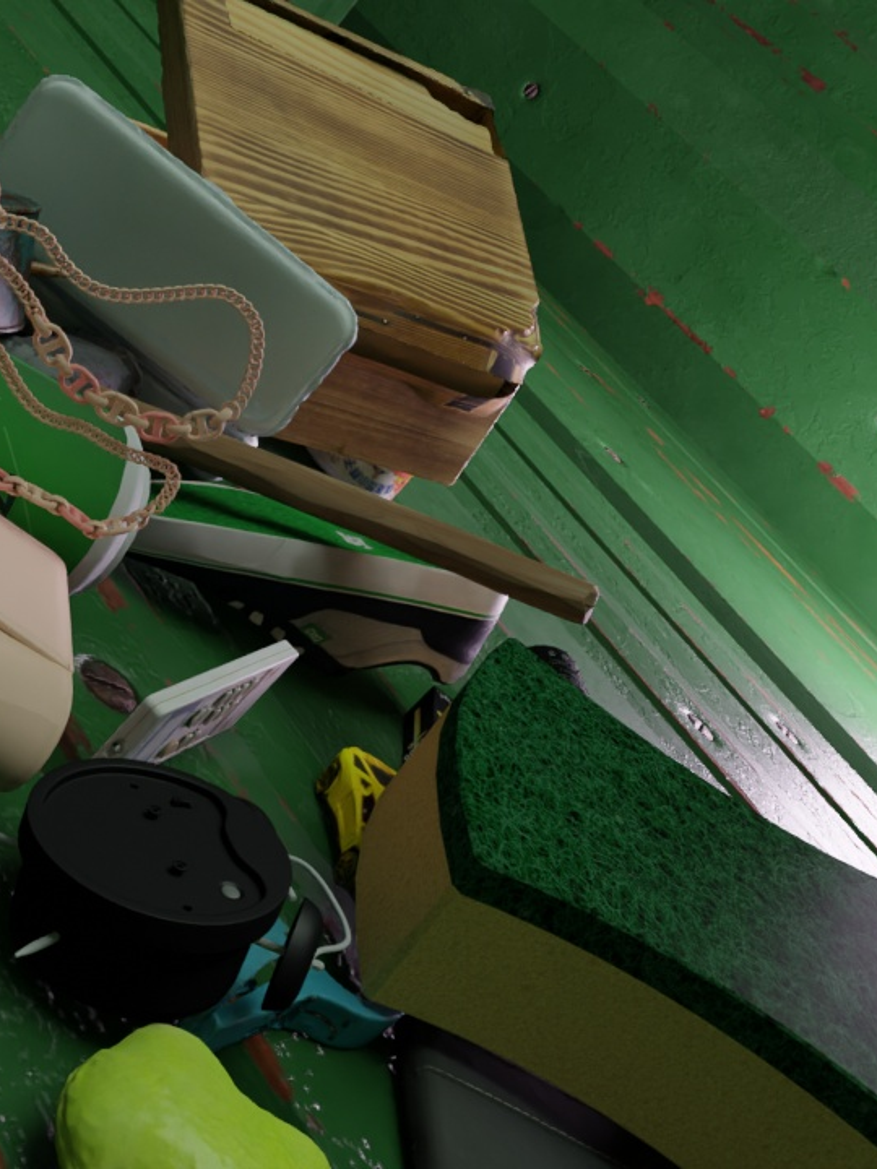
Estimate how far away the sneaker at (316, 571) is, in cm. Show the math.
Opposite edges: (151, 522), (478, 655)
True size across the line of sight ≈ 18.3 cm
Size in the image = √((478 − 151)² + (655 − 522)²) = 353 px
Focal length ≈ 1490 px
Depth = focal length × true size ÷ size in the image = 1490 × 18.3 ÷ 353 = 77.2 cm
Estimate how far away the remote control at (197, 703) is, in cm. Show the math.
Opposite edges: (95, 753), (299, 655)
True size across the line of sight ≈ 9.3 cm
Size in the image = √((299 − 95)² + (753 − 655)²) = 226 px
Depth = focal length × true size ÷ size in the image = 1490 × 9.3 ÷ 226 = 61.3 cm
